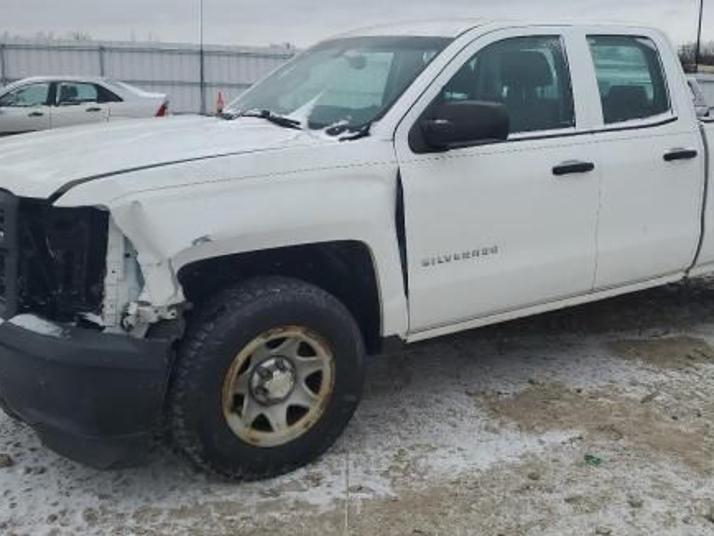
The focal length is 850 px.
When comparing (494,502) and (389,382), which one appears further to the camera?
(389,382)

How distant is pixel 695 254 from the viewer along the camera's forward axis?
4.80 metres

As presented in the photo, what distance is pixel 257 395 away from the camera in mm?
3427

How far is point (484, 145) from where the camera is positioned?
388cm

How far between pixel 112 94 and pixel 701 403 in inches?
520

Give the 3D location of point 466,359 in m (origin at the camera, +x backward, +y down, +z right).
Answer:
(-5.03, 0.54, 0.65)

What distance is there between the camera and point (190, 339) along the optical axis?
3.28m

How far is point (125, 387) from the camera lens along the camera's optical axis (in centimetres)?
309

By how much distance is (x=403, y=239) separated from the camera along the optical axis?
12.1 ft

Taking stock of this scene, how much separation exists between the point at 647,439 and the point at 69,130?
3.11 m

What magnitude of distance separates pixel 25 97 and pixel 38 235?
12675 millimetres

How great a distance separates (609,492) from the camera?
11.2 feet

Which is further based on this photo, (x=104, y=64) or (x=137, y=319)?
(x=104, y=64)

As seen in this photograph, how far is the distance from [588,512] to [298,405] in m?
1.23

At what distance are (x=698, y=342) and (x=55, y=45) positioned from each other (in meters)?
25.8

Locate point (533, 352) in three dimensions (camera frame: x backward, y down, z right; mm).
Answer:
(-5113, 516, 1077)

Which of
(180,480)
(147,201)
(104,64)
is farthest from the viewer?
(104,64)

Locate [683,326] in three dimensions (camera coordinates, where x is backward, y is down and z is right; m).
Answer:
(-5.62, 0.40, 2.21)

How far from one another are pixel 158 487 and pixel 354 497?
0.81 m

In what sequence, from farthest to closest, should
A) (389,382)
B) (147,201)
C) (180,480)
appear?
(389,382) → (180,480) → (147,201)

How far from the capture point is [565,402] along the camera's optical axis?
4329mm

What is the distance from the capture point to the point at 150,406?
317 cm

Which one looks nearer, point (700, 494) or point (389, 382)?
point (700, 494)
